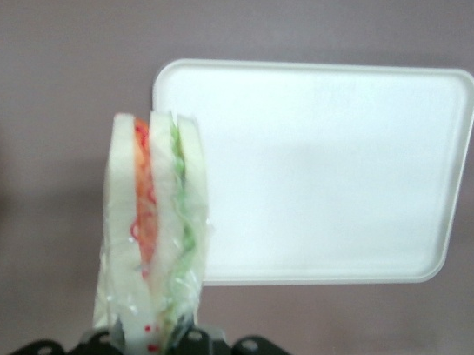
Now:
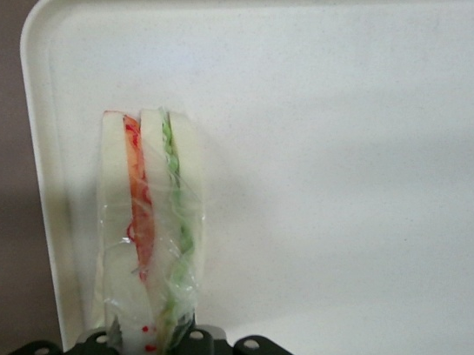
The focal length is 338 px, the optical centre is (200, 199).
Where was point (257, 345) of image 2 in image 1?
on the gripper
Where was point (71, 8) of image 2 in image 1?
[181, 69]
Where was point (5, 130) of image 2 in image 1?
hidden
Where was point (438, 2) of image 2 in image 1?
[355, 79]
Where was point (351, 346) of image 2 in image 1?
[305, 251]
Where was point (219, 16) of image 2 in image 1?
[251, 78]
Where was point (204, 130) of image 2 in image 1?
[239, 132]
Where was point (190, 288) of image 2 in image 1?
moved
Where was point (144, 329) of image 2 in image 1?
moved
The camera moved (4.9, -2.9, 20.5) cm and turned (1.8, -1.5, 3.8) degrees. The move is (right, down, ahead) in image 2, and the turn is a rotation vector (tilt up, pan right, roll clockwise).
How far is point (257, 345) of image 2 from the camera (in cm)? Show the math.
Match in image 1: it moves with the camera, so can't triangulate
Estimated depth ≈ 10.9 cm
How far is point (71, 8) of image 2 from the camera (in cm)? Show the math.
Match in image 1: (181, 69)
Lens distortion: small
With the camera's turn undone = (181, 69) rotated by (-1.8, 1.5, -3.8) degrees = (182, 82)
Shift in x = 182 - 71 = 111 px
Pixels from centre = 182 - 200 = -18 px
Depth = (focal length × move right - pixels from centre × move ahead) / shift = (338 × 4.9 - (-18) × 20.5) / 111 = (1656.2 - (-369)) / 111 = 2025.2 / 111 = 18.2 cm
